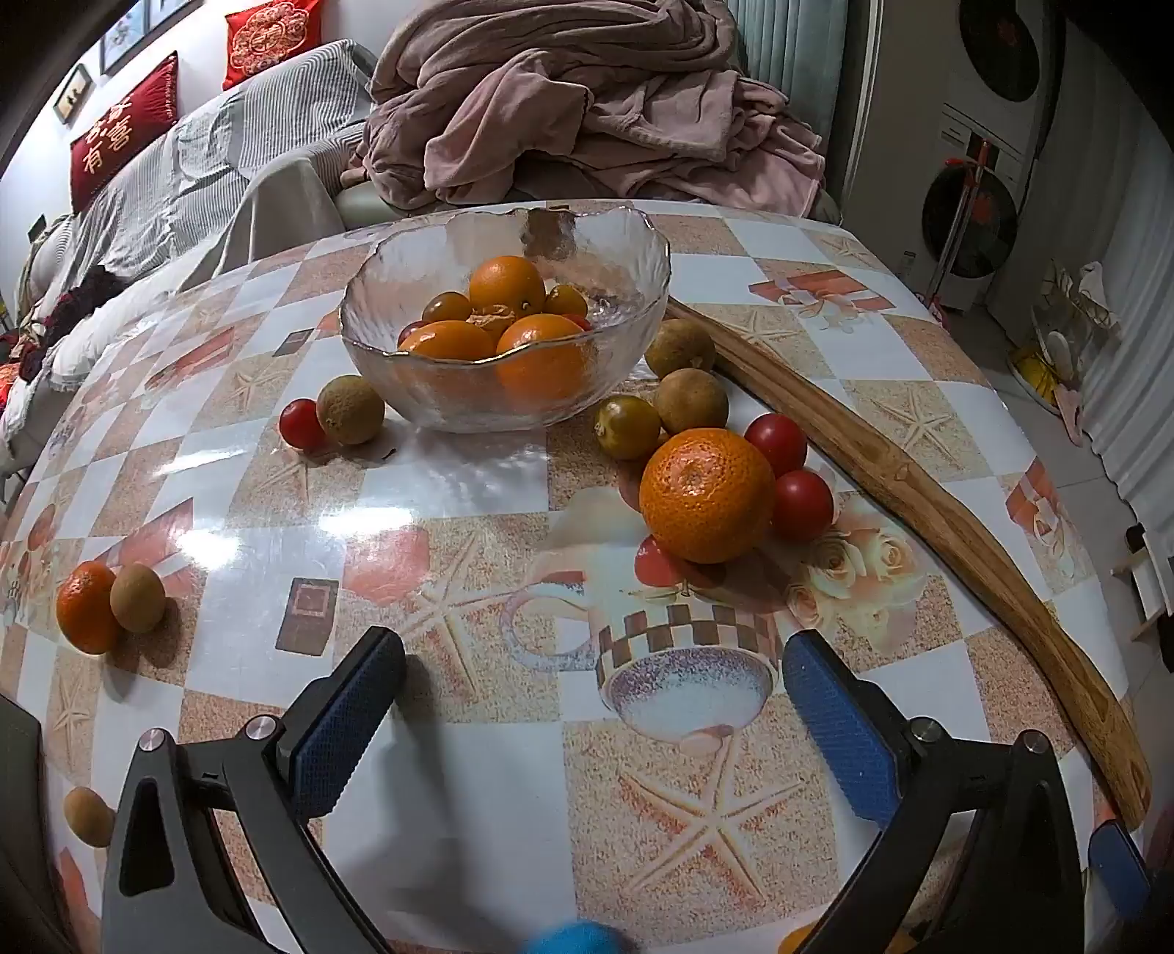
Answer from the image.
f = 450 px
How wide does the bright orange mandarin at x=706, y=488 measure? Round it. Say it as you would aloud.

Four centimetres.

For this image, determine the depth of the bright orange mandarin at x=706, y=488. Round it. Say it as you would aloud.

Eleven centimetres.

What's the camera's distance to the dull brown kiwi at x=690, y=398? Round it. Say it as you would aloud.

Fourteen centimetres.

